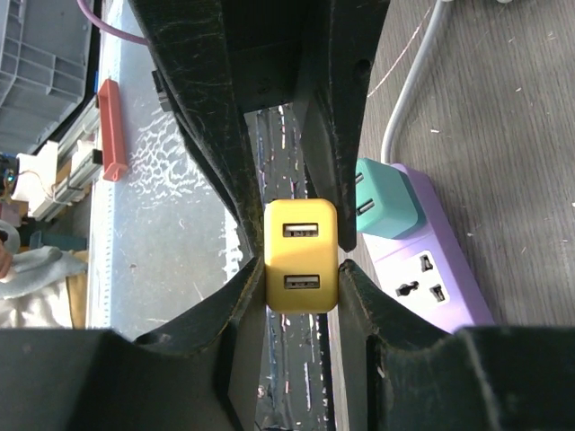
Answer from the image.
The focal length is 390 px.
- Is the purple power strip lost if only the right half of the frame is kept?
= no
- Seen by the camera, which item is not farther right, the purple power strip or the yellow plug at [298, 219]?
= the yellow plug
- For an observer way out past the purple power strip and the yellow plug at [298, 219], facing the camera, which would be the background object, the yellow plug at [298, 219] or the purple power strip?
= the yellow plug
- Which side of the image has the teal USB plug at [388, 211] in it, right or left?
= right
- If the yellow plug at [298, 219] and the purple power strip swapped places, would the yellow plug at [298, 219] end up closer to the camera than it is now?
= no
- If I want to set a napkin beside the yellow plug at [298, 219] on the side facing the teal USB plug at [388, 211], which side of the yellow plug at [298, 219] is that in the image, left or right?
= right
